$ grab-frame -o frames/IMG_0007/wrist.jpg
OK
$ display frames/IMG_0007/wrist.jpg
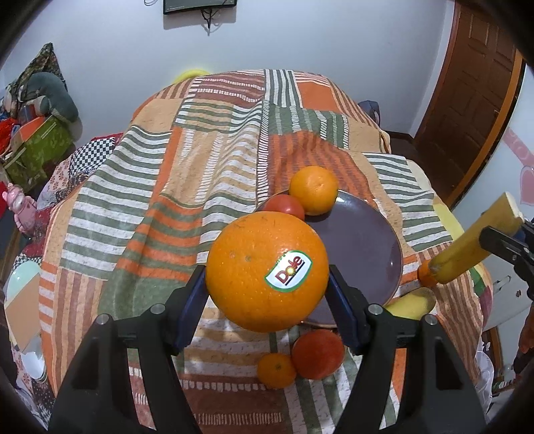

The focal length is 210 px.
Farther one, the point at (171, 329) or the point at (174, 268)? the point at (174, 268)
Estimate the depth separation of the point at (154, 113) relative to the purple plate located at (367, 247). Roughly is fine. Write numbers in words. one hundred twenty-one millimetres
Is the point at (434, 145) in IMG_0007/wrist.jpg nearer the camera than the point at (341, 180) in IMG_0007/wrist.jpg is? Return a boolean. false
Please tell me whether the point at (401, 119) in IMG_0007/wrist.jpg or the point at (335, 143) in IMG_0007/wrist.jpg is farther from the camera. the point at (401, 119) in IMG_0007/wrist.jpg
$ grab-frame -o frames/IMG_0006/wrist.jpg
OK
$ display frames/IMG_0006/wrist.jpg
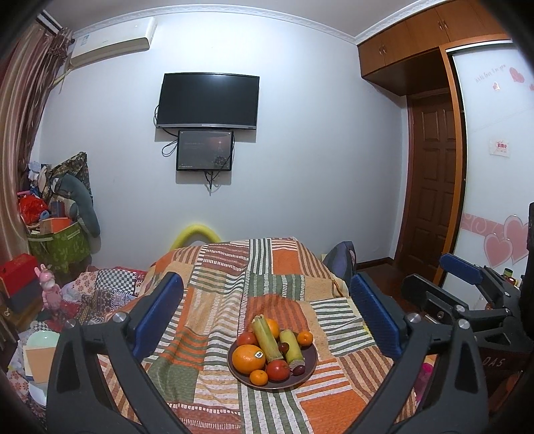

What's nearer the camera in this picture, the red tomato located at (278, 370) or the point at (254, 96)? the red tomato located at (278, 370)
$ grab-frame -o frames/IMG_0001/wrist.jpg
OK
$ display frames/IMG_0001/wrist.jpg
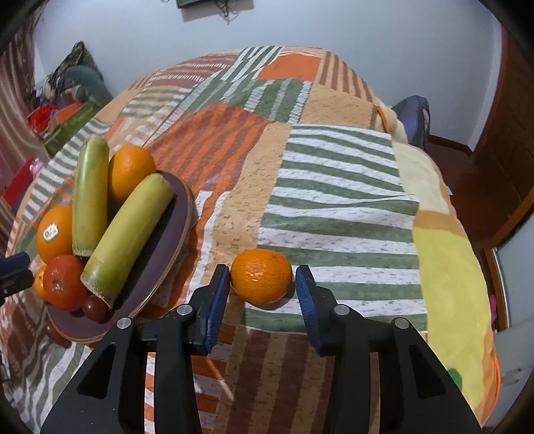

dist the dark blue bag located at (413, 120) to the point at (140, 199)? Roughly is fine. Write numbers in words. one thousand three hundred fourteen millimetres
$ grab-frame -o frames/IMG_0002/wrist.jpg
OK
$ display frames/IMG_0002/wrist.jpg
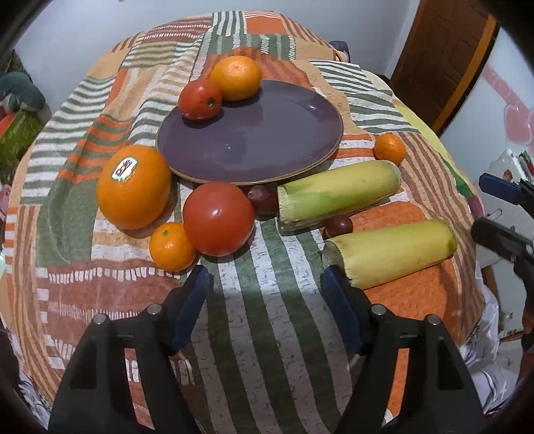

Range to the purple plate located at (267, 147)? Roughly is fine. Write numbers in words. one hundred eighty-five millimetres
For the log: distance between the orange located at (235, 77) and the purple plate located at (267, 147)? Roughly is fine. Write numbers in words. one hundred one millimetres
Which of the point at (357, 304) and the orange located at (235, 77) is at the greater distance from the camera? the orange located at (235, 77)
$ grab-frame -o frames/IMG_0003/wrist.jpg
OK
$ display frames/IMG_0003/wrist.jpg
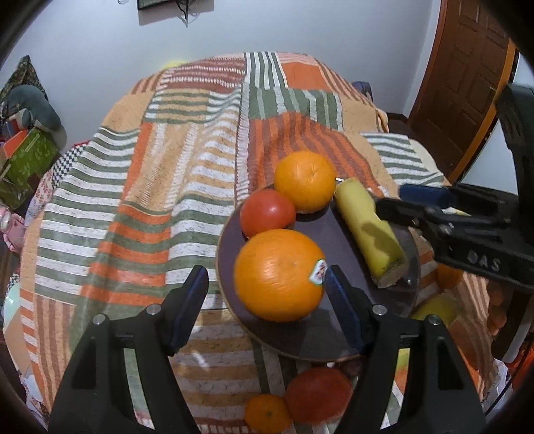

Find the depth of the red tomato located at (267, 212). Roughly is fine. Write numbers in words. one hundred sixty-six millimetres
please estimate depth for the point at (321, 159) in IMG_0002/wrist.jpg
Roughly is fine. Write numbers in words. one hundred fifty-three millimetres
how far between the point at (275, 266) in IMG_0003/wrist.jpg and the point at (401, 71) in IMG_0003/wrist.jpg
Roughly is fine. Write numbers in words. two thousand eighty-nine millimetres
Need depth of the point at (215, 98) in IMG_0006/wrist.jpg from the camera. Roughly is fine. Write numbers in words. one thousand two hundred thirty-eight millimetres
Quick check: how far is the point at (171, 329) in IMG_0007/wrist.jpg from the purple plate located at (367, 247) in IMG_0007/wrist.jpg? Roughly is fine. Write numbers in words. two hundred thirty-three millimetres
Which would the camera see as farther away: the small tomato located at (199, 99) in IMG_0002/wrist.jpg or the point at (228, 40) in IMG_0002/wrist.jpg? the point at (228, 40) in IMG_0002/wrist.jpg
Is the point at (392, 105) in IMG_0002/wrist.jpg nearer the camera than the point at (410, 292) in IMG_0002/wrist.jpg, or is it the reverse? the point at (410, 292) in IMG_0002/wrist.jpg
